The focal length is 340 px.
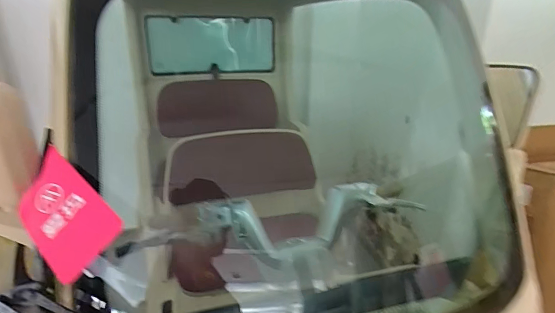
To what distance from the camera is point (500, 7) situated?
4.151 feet

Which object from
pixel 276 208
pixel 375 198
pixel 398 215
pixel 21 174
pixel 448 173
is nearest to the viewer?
pixel 21 174

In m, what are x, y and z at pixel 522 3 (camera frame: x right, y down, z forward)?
(0.930, -0.580, 1.298)

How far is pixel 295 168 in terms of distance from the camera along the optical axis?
1549 millimetres

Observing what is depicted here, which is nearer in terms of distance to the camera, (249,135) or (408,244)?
(249,135)

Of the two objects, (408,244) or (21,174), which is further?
(408,244)

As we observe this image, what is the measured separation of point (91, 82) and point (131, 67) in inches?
61.08

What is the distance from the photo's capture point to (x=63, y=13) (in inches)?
21.55

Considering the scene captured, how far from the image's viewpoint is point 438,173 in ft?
4.683

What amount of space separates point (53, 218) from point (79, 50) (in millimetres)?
288

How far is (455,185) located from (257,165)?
0.845 metres

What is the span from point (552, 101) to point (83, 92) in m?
2.053

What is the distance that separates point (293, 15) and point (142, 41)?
919 millimetres

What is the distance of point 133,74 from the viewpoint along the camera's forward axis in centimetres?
202.6

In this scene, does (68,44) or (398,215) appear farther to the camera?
(398,215)

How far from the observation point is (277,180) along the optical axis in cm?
160.3

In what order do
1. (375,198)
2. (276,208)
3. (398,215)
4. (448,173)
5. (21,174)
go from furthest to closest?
(398,215)
(276,208)
(448,173)
(375,198)
(21,174)

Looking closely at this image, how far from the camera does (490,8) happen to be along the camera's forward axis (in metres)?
1.254

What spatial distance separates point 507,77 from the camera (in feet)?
2.597

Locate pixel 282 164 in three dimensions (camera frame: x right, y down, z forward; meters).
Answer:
(0.021, 0.035, 1.564)

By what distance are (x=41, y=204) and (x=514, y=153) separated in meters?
0.904

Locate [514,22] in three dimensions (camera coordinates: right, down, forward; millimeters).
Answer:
(937, -526, 1350)

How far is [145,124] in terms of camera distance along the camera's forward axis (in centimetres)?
198.0
